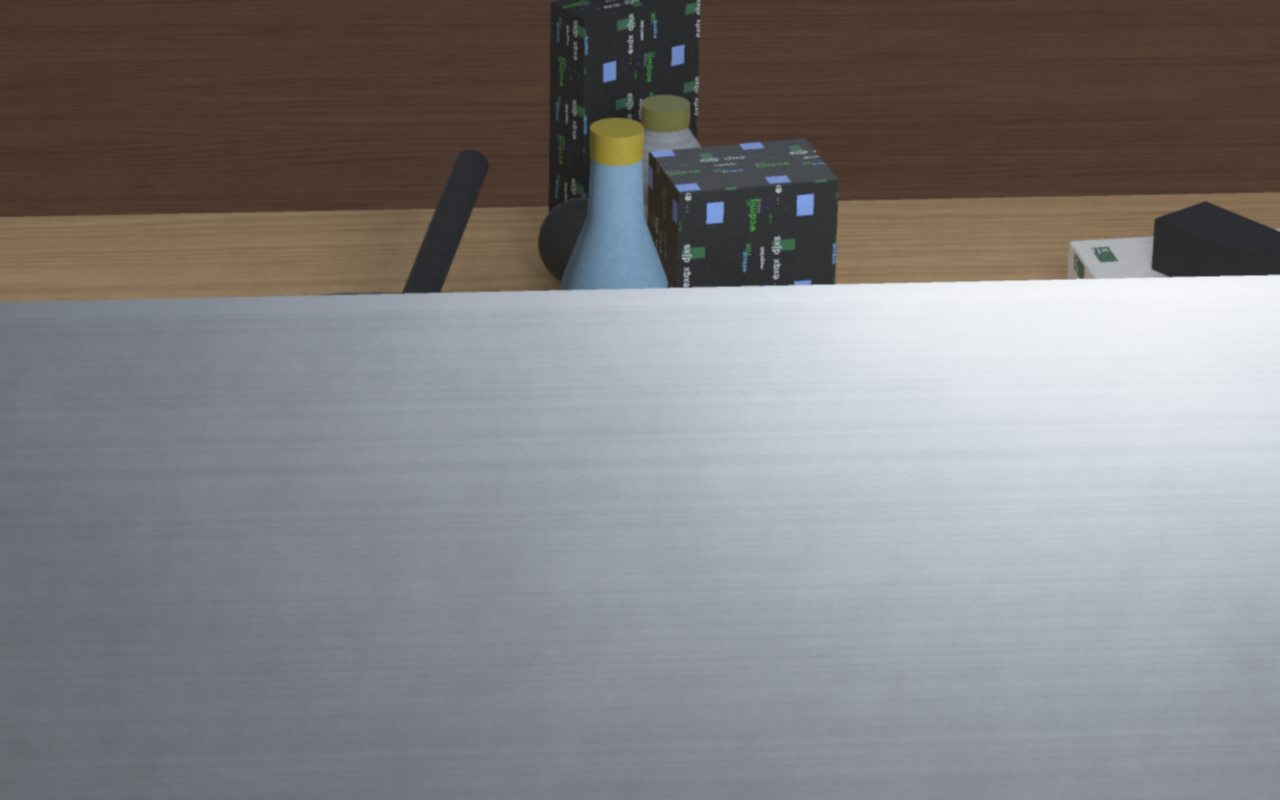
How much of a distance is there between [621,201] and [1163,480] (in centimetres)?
46.1

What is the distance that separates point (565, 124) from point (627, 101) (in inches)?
1.65

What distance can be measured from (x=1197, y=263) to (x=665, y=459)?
71.3 cm

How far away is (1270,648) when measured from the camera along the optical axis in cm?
256.4

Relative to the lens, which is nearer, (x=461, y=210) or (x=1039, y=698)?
(x=1039, y=698)

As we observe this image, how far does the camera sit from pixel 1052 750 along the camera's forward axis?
8.455 ft

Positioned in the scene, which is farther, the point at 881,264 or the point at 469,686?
the point at 881,264

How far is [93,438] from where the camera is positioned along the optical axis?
2.458 metres

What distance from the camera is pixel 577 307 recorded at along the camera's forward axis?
2.453m

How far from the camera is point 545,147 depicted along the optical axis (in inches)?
209.01

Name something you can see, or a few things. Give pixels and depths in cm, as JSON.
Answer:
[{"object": "box", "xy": [1213, 244], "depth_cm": 310.0}]

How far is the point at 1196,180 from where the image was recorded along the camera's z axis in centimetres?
525.6

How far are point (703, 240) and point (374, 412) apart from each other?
0.541 metres

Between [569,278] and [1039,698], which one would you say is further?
[569,278]

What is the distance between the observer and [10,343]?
243.4 centimetres

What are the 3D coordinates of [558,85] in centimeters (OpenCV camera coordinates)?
(-5.2, -19.9, 325.1)

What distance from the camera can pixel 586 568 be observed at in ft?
8.238

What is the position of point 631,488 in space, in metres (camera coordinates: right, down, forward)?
(-0.004, 0.043, 2.495)
